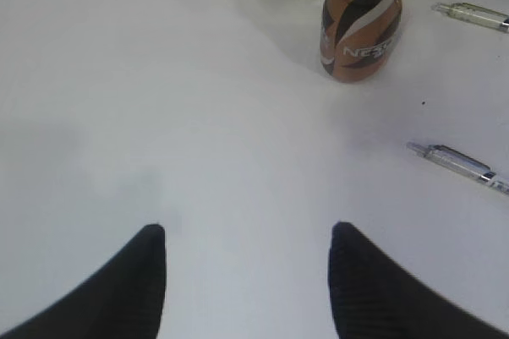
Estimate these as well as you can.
Operator: Is the separation between the grey pen located at x=440, y=155 and the tool tip below 14 cm? True or false?
Robot: false
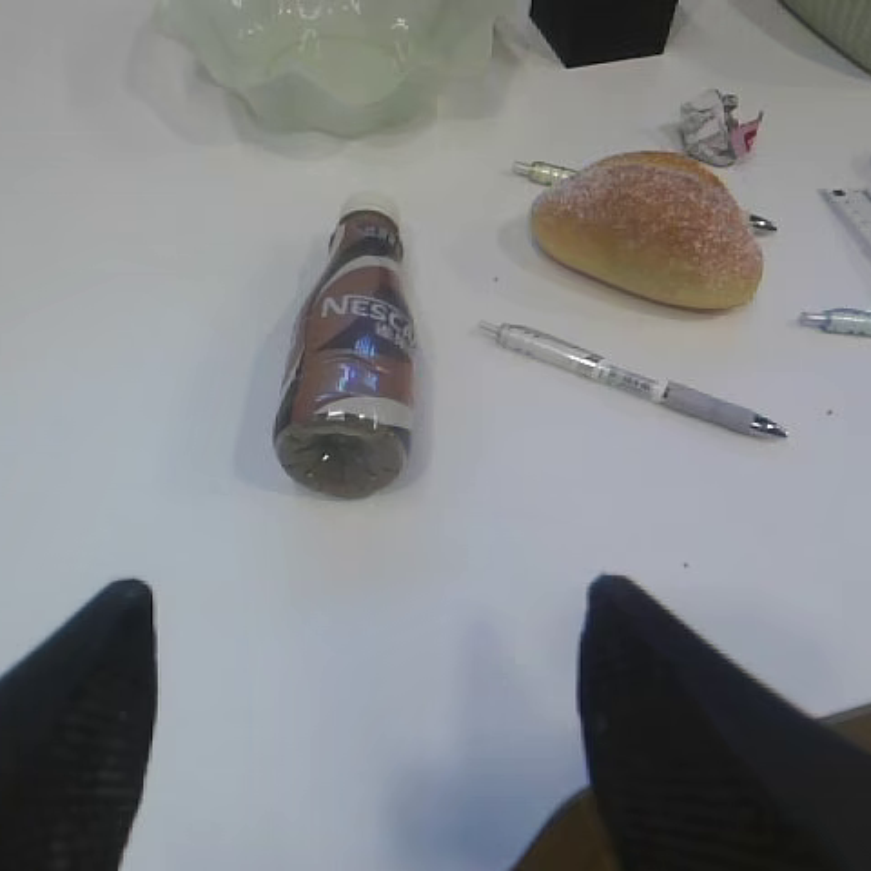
Operator: Is the separation between the brown Nescafe coffee bottle and the tool tip below 10 cm? True or false?
Robot: false
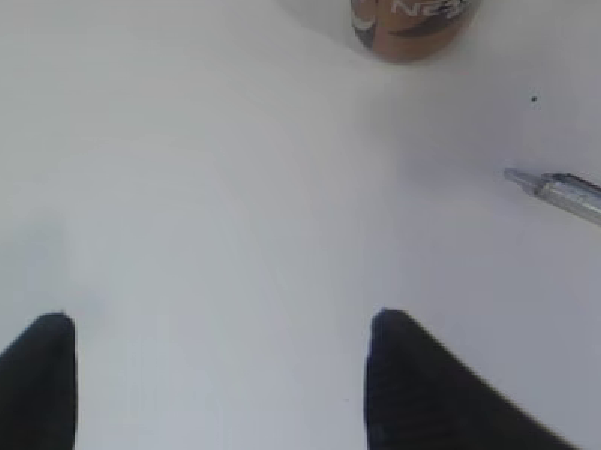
Operator: Is the separation between the grey pen located at x=567, y=191 and the tool tip below 10 cm? True or false?
Robot: false
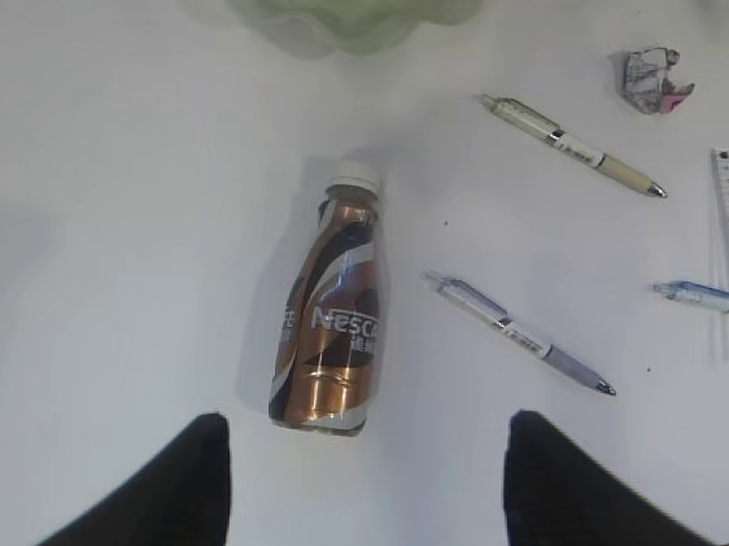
Operator: Is the separation between the pen located at x=510, y=110 and the tool tip below 83 cm? True or false?
Robot: true
